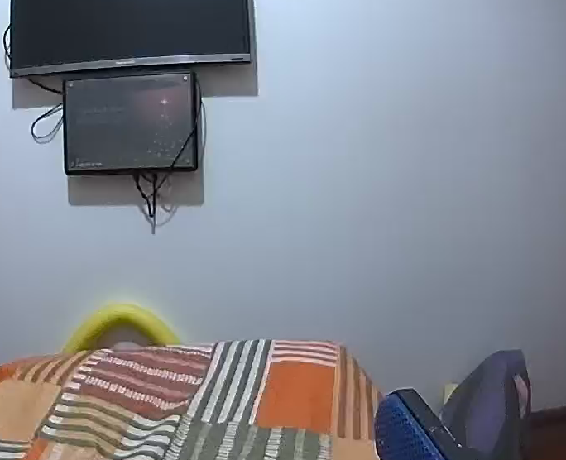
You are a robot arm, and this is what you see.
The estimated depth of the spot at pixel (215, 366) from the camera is 0.84 m.
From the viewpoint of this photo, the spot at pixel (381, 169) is 1.56 m away.
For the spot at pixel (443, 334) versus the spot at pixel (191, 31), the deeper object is the spot at pixel (443, 334).
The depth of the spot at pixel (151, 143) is 1.39 m.
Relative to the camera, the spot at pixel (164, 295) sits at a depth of 1.52 m.
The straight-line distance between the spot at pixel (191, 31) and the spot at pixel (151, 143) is 0.35 m.
